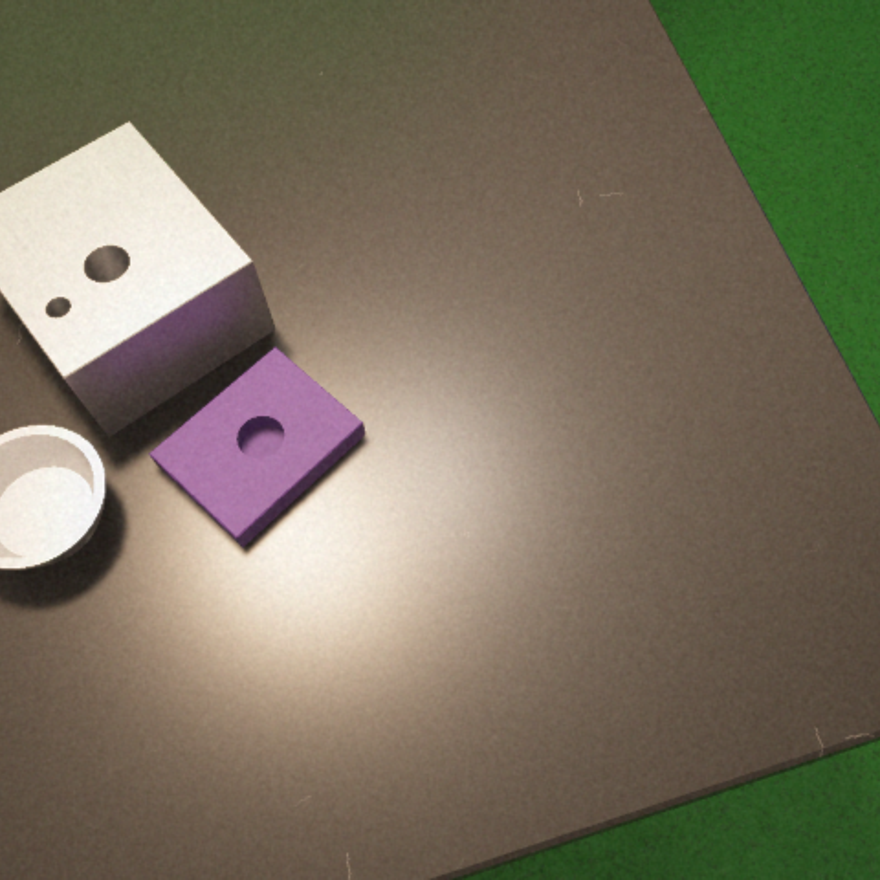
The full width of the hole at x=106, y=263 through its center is 0.017m.
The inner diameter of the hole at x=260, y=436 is 0.018m.
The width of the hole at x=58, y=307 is 0.010m.
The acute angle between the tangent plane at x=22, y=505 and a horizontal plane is 0 degrees.
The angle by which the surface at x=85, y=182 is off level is 0 degrees.
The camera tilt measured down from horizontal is 64 degrees.
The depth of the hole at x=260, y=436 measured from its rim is 0.009m.
